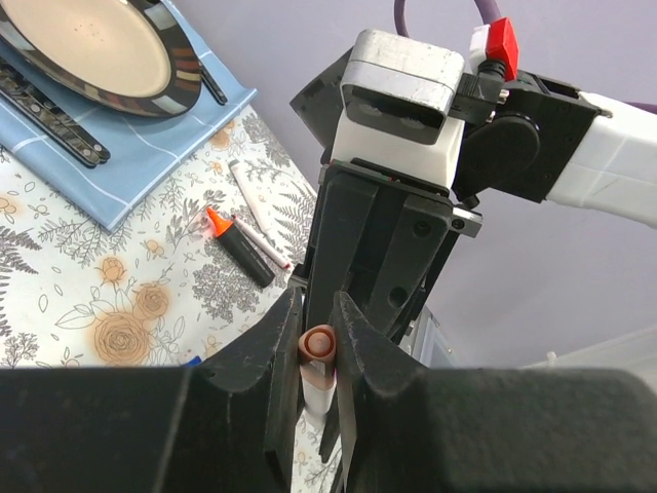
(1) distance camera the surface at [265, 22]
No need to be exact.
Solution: approximately 55cm
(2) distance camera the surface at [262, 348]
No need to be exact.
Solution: approximately 9cm
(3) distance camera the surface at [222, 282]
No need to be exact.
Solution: approximately 38cm
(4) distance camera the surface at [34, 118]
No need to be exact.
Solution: approximately 30cm
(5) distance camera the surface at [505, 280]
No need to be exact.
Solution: approximately 64cm
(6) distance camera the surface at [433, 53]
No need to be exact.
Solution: approximately 14cm
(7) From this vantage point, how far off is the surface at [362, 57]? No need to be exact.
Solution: approximately 15cm
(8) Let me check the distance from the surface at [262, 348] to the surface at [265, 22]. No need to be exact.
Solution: approximately 57cm
